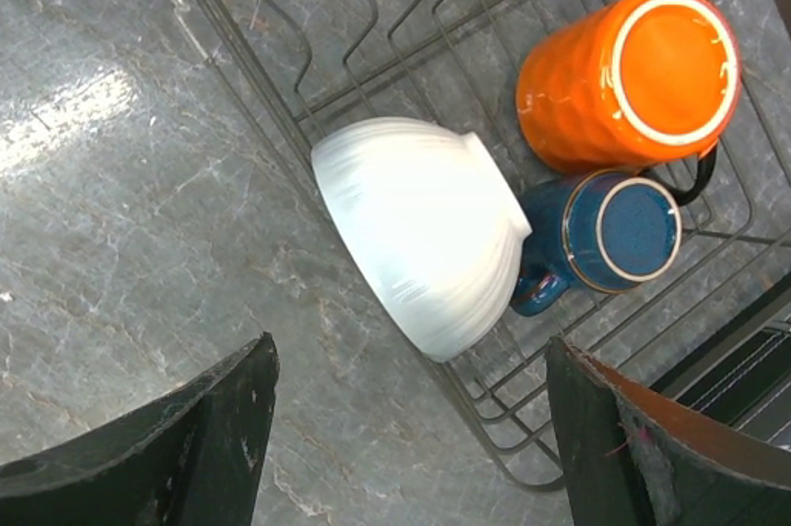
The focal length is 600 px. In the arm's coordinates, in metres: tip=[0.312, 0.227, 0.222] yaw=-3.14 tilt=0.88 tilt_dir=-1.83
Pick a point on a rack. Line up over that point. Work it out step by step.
Rack: at (334, 14)
Going straight down, the gripper lands at: (306, 297)
Error right in the picture ≈ 0.016 m
Error up in the picture ≈ 0.162 m
Picture right, in the arm's axes = (cos(yaw), sin(yaw)) = (cos(-3.14), sin(-3.14)) = (-1.000, -0.002)
Picture up, in the arm's axes = (-sin(yaw), cos(yaw)) = (0.002, -1.000)
Move = error right * picture right + error up * picture up = 0.016 * (-1.000, -0.002) + 0.162 * (0.002, -1.000) = (-0.016, -0.162) m
New position = tip + move = (0.312, 0.227) + (-0.016, -0.162) = (0.296, 0.065) m
Length of the move = sqrt((-0.016)^2 + (-0.162)^2) = 0.163 m
Lined up already (within 0.02 m)? 0.163 >= 0.02, so no
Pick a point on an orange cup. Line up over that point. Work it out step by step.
Orange cup: at (631, 85)
Going straight down, the gripper lands at: (306, 297)
Error right in the picture ≈ 0.136 m
Error up in the picture ≈ 0.103 m
Picture right, in the arm's axes = (cos(yaw), sin(yaw)) = (cos(-3.14), sin(-3.14)) = (-1.000, -0.002)
Picture up, in the arm's axes = (-sin(yaw), cos(yaw)) = (0.002, -1.000)
Move = error right * picture right + error up * picture up = 0.136 * (-1.000, -0.002) + 0.103 * (0.002, -1.000) = (-0.136, -0.103) m
New position = tip + move = (0.312, 0.227) + (-0.136, -0.103) = (0.176, 0.124) m
Length of the move = sqrt((-0.136)^2 + (-0.103)^2) = 0.171 m
Lined up already (within 0.02 m)? 0.171 >= 0.02, so no
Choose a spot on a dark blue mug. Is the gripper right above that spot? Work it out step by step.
Dark blue mug: at (604, 226)
Going straight down, the gripper lands at: (306, 297)
Error right in the picture ≈ 0.127 m
Error up in the picture ≈ 0.038 m
Picture right, in the arm's axes = (cos(yaw), sin(yaw)) = (cos(-3.14), sin(-3.14)) = (-1.000, -0.002)
Picture up, in the arm's axes = (-sin(yaw), cos(yaw)) = (0.002, -1.000)
Move = error right * picture right + error up * picture up = 0.127 * (-1.000, -0.002) + 0.038 * (0.002, -1.000) = (-0.127, -0.038) m
New position = tip + move = (0.312, 0.227) + (-0.127, -0.038) = (0.185, 0.189) m
Length of the move = sqrt((-0.127)^2 + (-0.038)^2) = 0.133 m
Lined up (within 0.02 m)? 0.133 >= 0.02, so no
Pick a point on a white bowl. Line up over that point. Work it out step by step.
White bowl: at (427, 214)
Going straight down, the gripper lands at: (306, 297)
Error right in the picture ≈ 0.031 m
Error up in the picture ≈ 0.040 m
Picture right, in the arm's axes = (cos(yaw), sin(yaw)) = (cos(-3.14), sin(-3.14)) = (-1.000, -0.002)
Picture up, in the arm's axes = (-sin(yaw), cos(yaw)) = (0.002, -1.000)
Move = error right * picture right + error up * picture up = 0.031 * (-1.000, -0.002) + 0.040 * (0.002, -1.000) = (-0.031, -0.040) m
New position = tip + move = (0.312, 0.227) + (-0.031, -0.040) = (0.281, 0.187) m
Length of the move = sqrt((-0.031)^2 + (-0.040)^2) = 0.051 m
Lined up already (within 0.02 m)? 0.051 >= 0.02, so no
